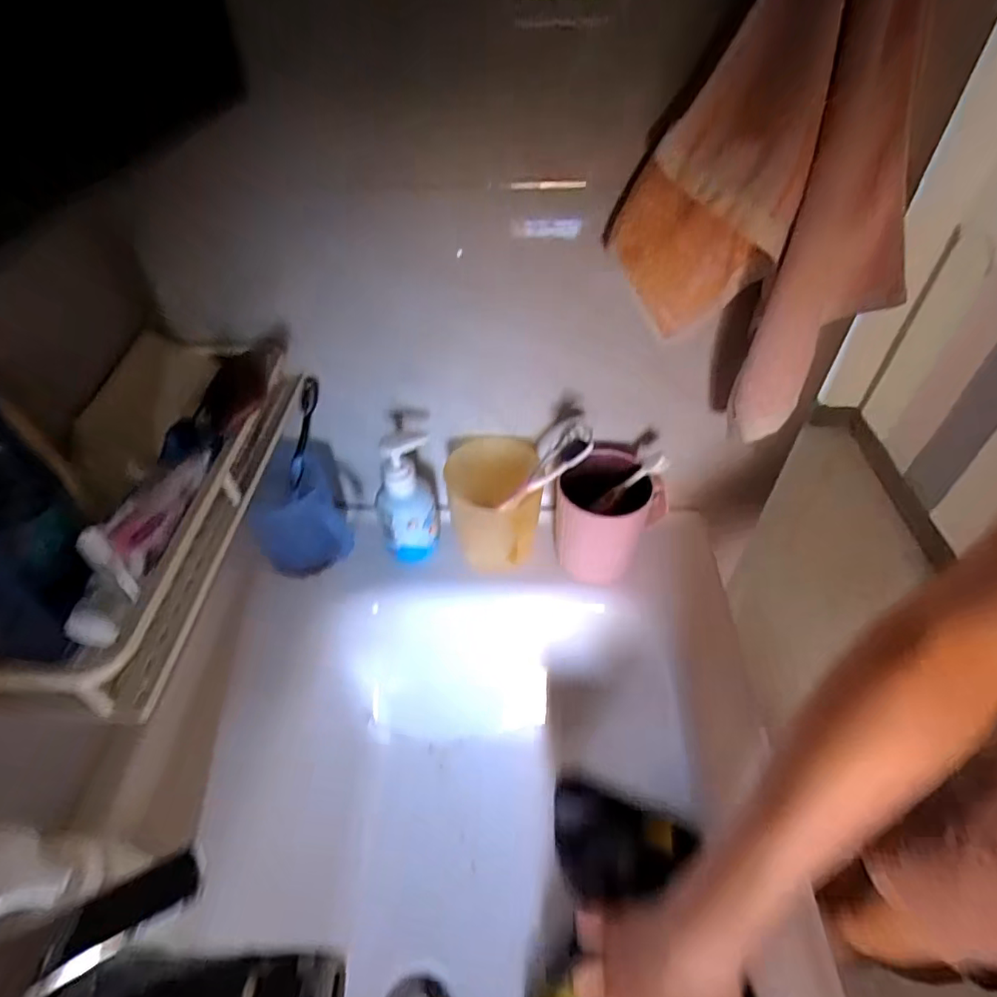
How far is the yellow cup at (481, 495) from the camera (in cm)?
52.3
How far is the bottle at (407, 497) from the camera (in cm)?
52.2
